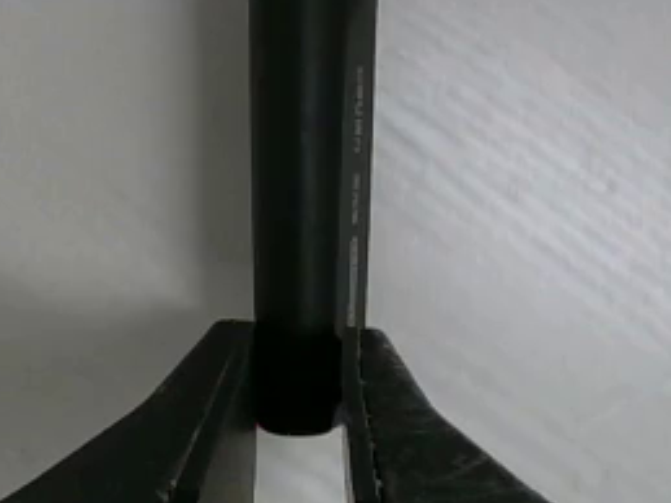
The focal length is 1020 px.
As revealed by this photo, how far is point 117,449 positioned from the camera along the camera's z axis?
0.096 metres

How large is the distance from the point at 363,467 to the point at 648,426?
104 millimetres

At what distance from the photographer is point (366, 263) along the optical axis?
0.498ft

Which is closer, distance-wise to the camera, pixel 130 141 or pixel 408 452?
pixel 408 452

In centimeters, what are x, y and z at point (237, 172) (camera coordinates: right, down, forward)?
(-1.5, -1.2, 15.9)

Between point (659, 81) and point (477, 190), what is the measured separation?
38mm

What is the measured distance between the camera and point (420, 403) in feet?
0.358

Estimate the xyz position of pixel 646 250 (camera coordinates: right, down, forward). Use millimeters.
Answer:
(54, 0, 176)

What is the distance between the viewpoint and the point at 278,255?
0.460 ft

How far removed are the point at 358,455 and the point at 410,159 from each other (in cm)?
7.8

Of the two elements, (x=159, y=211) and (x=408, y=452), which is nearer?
(x=408, y=452)

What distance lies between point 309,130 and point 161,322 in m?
0.042

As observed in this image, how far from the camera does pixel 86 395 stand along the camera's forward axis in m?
0.158

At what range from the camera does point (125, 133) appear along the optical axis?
0.155 meters

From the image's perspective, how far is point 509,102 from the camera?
6.61 inches

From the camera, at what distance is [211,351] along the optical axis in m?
0.129

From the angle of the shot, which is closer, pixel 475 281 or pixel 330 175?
pixel 330 175
